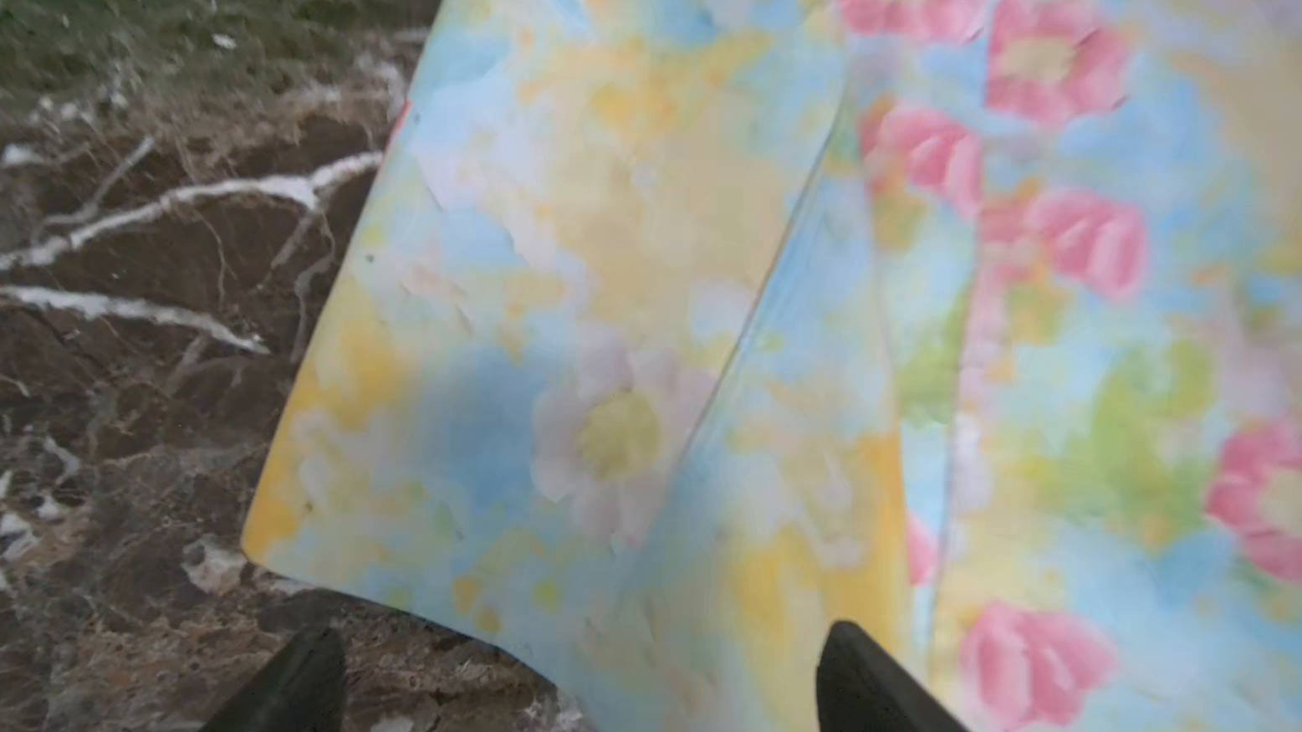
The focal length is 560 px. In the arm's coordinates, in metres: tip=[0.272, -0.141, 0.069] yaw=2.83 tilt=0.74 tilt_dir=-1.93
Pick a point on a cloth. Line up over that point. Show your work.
Cloth: pixel (859, 289)
Going straight down, the gripper lands at: (562, 614)
Error right in the image ≈ 0.081 m
Error up in the image ≈ 0.078 m
Image right, in the arm's axes = (cos(yaw), sin(yaw)) = (cos(2.83), sin(2.83)) = (-0.952, 0.307)
Image up, in the arm's axes = (-sin(yaw), cos(yaw)) = (-0.307, -0.952)
Move = error right × image right + error up × image up = 0.081 × (-0.952, 0.307) + 0.078 × (-0.307, -0.952) = (-0.101, -0.049) m
Goal = tip + move = (0.272, -0.141) + (-0.101, -0.049) = (0.171, -0.190) m
Distance to move = √((-0.101)² + (-0.049)²) = 0.112 m
Lined up already (within 0.02 m)? 0.112 ≥ 0.02, so no
